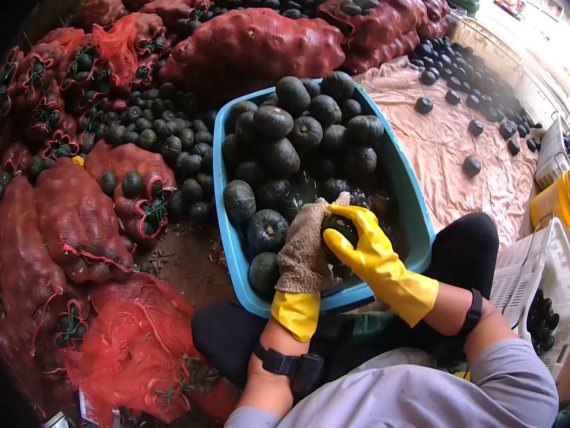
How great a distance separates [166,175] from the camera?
0.763m

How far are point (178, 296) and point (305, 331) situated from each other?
61.7 centimetres

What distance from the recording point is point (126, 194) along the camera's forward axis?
25.32 inches

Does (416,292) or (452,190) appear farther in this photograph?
(452,190)

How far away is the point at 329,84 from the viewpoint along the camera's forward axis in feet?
1.701

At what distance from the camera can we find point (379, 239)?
30.3cm

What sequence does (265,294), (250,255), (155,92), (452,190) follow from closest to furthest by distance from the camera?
(265,294), (250,255), (452,190), (155,92)

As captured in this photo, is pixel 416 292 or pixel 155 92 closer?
pixel 416 292

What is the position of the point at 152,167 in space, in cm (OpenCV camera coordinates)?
(-52.2, -17.5, 72.8)

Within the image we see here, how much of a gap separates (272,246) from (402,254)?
319 mm

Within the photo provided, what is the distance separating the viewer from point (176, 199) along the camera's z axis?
0.805 metres

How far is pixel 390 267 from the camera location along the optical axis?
294 mm

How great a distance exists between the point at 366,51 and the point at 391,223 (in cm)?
94.9

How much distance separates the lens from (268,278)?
1.443 feet

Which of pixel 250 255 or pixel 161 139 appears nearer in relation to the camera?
pixel 250 255

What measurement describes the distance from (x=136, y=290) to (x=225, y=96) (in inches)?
37.66

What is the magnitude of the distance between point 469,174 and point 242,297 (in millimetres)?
1003

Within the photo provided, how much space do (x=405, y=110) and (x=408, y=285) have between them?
36.32 inches

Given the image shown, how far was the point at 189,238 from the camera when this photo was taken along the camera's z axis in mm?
812

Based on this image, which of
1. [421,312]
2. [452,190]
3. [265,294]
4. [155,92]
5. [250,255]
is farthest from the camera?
[155,92]

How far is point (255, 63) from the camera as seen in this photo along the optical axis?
79.8 centimetres

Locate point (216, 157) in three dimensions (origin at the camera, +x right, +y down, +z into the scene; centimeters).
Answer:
(-17.4, -14.3, 52.7)

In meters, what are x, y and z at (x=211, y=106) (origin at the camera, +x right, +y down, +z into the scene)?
(-0.386, -0.545, 0.986)
